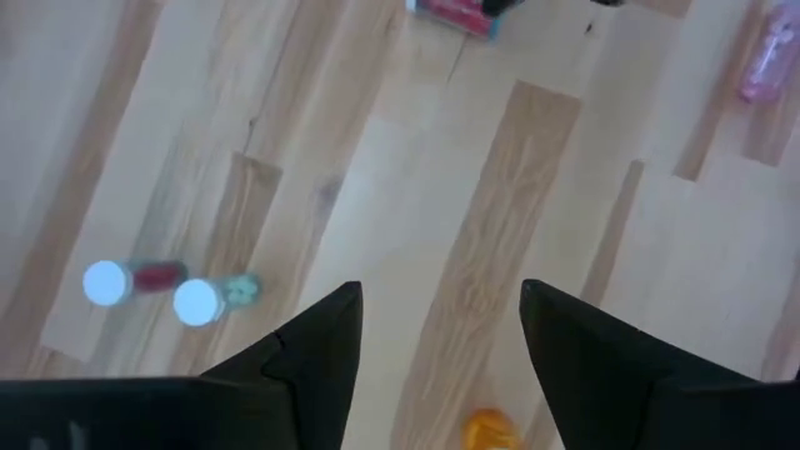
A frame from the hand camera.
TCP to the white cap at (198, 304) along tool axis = 0.101 m
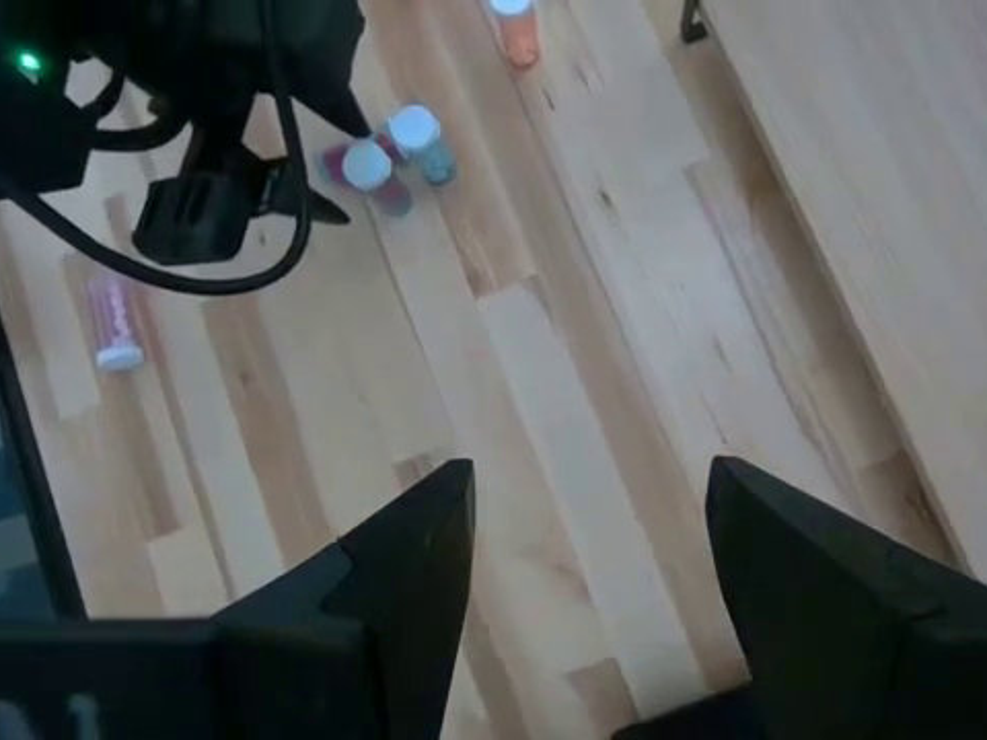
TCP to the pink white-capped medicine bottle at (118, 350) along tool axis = 0.313 m
